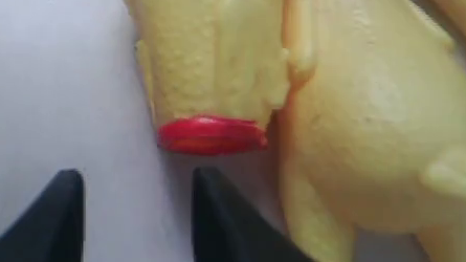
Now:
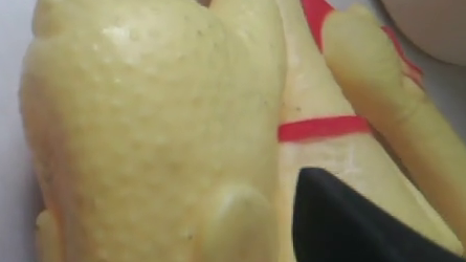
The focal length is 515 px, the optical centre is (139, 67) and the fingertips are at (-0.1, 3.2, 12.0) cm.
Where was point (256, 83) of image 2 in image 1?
out of view
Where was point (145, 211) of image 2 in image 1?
[183, 8]
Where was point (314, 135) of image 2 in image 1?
out of view
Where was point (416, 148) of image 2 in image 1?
out of view
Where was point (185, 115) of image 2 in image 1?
out of view
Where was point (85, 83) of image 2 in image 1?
out of view
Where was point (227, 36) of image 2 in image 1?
out of view
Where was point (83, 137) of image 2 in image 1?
out of view
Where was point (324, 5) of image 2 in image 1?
out of view
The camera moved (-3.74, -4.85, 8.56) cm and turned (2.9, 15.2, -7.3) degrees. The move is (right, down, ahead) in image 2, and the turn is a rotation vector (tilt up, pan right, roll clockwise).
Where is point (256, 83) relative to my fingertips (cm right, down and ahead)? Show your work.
In image 1: out of view, so can't triangulate
Depth ~ 15.1 cm
Right of the camera = (x - centre x) * depth / focal length = (256 - 139) * 15.1 / 515 = 3.4 cm
Down from the camera = (y - centre y) * depth / focal length = (83 - 67) * 15.1 / 515 = 0.5 cm
Offset = (right, down, depth) - fingertips = (3.4, 0.5, 15.1) - (-0.1, 3.2, 12.0) = (3.5, -2.7, 3.1) cm
Would the fingertips close on that exact spot? no
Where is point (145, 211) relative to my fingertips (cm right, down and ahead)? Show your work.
In image 1: (183, 8)
Lens distortion: small
Corrected for the turn = (183, 8) rotated by (-2.9, -15.2, 7.3) degrees = (51, 31)
Disparity in y = 31 - 211 = -180 px
Pixels from centre = 31 - 67 = -36 px
Depth = (focal length * move down - pixels from centre * move ahead) / disparity = (515 * (-4.85) - (-36) * 8.56) / (-180) = (-2497.75 - (-308.16)) / (-180) = -2189.59 / (-180) = 12.2 cm
Right of the camera = (x - centre x) * depth / focal length = (145 - 139) * 12.2 / 515 = 0.1 cm
Down from the camera = (y - centre y) * depth / focal length = (211 - 67) * 12.2 / 515 = 3.4 cm
Offset = (right, down, depth) - fingertips = (0.1, 3.4, 12.2) - (-0.1, 3.2, 12.0) = (0.2, 0.2, 0.2) cm
Would the fingertips close on that exact spot? yes
